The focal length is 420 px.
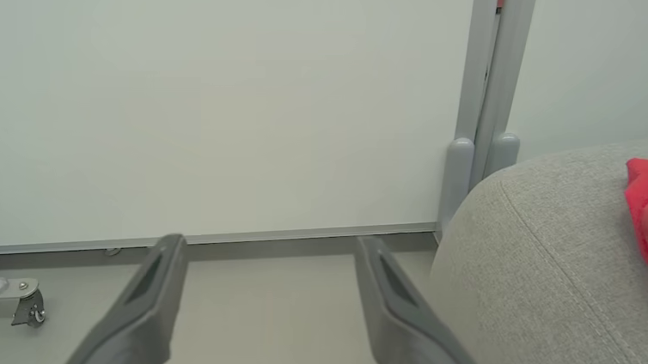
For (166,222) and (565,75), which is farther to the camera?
(166,222)

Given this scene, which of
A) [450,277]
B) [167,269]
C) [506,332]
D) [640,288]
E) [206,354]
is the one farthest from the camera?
[206,354]

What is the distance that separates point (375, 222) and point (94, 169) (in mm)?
500

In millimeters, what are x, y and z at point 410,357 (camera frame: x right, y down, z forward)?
(15, 32, 77)

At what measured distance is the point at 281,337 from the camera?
0.652m

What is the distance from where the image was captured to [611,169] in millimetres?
382

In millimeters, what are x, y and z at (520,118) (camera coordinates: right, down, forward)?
(293, -94, 698)

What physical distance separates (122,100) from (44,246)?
0.372 m

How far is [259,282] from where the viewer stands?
0.757 m

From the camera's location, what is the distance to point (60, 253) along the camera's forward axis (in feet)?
2.757

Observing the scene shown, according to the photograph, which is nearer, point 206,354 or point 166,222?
point 206,354

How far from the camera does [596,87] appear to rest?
680 millimetres

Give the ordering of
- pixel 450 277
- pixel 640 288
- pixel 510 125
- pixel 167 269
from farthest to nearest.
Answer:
pixel 510 125, pixel 450 277, pixel 640 288, pixel 167 269

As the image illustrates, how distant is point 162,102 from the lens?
630 millimetres

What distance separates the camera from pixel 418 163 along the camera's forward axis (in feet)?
2.354

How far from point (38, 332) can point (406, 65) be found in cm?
75.0

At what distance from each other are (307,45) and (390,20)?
115 millimetres

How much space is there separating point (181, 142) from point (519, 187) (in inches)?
19.08

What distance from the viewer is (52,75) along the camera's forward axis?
594 mm

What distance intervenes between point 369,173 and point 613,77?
364 mm

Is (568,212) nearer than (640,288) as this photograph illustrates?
No

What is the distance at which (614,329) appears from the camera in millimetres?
268

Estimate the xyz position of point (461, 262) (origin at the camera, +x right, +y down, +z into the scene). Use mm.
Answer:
(127, 76, 416)
